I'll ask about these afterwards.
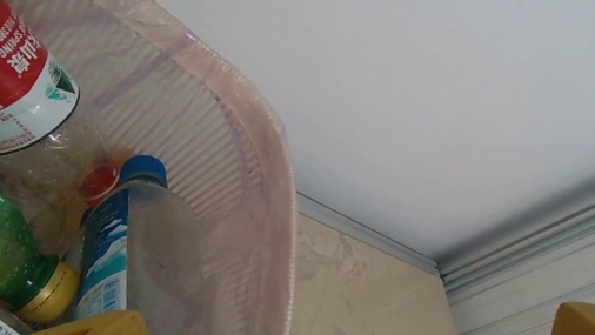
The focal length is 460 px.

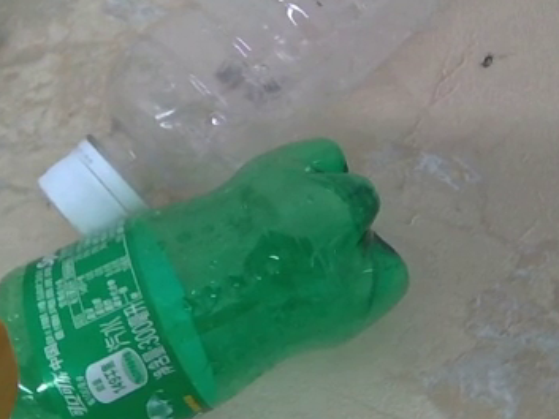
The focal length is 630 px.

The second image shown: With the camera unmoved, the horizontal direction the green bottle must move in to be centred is right.
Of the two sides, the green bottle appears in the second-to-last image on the left.
